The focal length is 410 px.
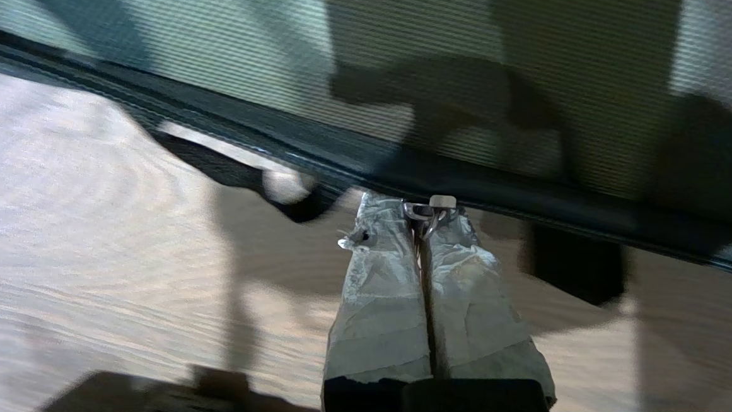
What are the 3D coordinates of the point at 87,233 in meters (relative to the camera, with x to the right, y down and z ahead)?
(-0.213, 0.021, 0.312)

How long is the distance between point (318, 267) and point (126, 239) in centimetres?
14.9

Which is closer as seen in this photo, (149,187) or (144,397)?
(149,187)

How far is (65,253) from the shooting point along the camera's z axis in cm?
32.2

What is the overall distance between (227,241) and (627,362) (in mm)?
313

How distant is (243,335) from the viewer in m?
0.330

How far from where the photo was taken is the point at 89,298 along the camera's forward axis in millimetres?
336

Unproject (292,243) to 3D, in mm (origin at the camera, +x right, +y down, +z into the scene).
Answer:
(-53, 27, 293)

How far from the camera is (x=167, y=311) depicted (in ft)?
1.084

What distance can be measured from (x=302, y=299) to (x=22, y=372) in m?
0.290

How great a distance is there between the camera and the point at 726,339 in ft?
0.910

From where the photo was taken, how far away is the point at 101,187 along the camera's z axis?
29.5 centimetres

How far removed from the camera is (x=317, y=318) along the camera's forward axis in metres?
0.315

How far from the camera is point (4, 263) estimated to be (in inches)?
13.15

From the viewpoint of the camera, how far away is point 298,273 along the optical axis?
301 mm

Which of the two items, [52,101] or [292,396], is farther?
[292,396]

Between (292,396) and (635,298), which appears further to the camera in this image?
(292,396)

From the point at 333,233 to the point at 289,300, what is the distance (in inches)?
2.80

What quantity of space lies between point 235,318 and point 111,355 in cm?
13.1

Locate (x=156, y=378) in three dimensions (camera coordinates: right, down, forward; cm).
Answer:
(-18.6, 15.3, 36.0)

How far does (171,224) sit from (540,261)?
263mm
